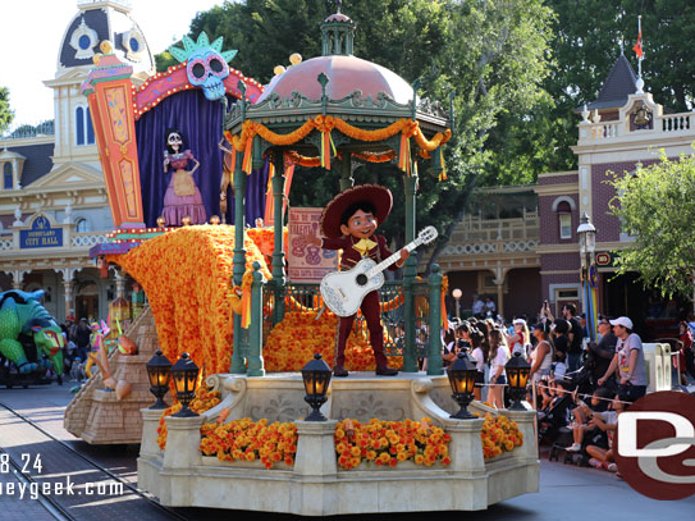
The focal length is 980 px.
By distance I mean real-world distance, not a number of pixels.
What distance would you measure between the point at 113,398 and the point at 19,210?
33573mm

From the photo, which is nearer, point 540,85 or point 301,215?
point 301,215

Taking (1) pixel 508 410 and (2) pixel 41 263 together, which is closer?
(1) pixel 508 410

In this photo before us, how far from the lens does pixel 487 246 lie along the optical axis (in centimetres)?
4043

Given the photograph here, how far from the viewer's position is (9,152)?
45834 mm

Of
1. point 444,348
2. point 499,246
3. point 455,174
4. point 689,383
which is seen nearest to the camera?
point 444,348

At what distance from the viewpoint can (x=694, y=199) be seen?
23.9 metres

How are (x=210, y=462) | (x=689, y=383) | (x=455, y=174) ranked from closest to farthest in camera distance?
(x=210, y=462), (x=689, y=383), (x=455, y=174)

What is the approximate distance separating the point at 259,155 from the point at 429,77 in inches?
778

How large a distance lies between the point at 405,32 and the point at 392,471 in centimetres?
2324

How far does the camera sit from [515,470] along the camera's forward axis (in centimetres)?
967

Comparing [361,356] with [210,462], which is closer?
[210,462]

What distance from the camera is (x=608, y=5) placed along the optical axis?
44.9m

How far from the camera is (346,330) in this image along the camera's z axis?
1046 centimetres

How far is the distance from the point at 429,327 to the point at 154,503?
3.46 metres

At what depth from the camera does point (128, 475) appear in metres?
12.0

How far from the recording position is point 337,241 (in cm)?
1059

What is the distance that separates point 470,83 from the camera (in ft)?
113

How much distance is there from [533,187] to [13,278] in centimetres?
2277

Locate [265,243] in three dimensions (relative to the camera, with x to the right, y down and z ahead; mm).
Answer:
(-1104, -224, 13183)

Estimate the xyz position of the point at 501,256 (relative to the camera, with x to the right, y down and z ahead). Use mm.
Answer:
(6281, -157, 40060)

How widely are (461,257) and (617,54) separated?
12607mm

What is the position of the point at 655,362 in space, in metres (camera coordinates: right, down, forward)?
(4.38, 1.46, 13.93)
